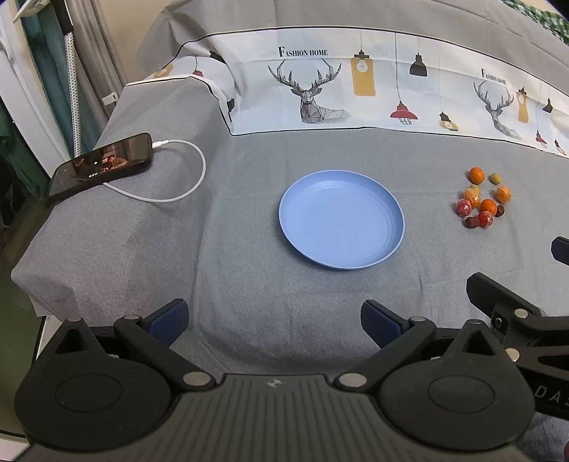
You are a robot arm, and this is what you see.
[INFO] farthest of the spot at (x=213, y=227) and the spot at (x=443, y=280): the spot at (x=213, y=227)
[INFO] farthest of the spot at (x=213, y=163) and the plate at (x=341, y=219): the spot at (x=213, y=163)
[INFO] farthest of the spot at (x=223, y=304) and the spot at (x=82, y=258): the spot at (x=223, y=304)
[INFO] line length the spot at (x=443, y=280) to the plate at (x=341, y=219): 189 millimetres
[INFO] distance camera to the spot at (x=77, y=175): 267 millimetres
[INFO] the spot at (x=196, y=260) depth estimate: 361 millimetres
